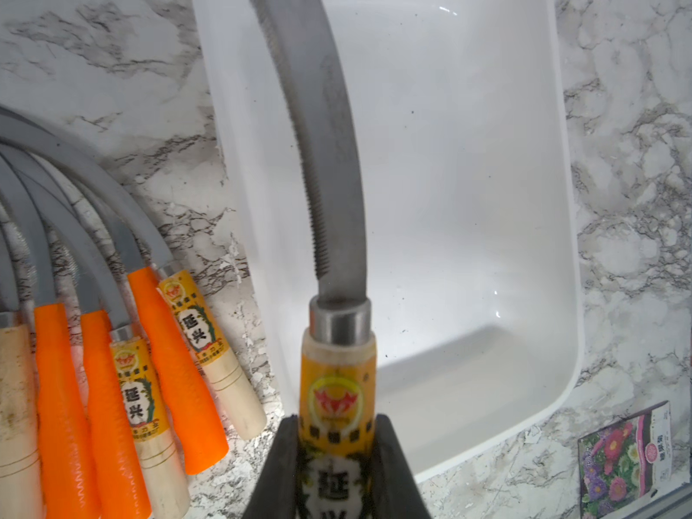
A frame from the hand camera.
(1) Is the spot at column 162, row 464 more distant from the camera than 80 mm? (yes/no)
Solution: Yes
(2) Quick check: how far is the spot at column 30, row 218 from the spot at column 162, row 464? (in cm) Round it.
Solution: My estimate is 18 cm.
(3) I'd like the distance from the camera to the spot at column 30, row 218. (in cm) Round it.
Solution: That's 17 cm.
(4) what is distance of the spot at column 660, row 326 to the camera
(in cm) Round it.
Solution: The depth is 42 cm.
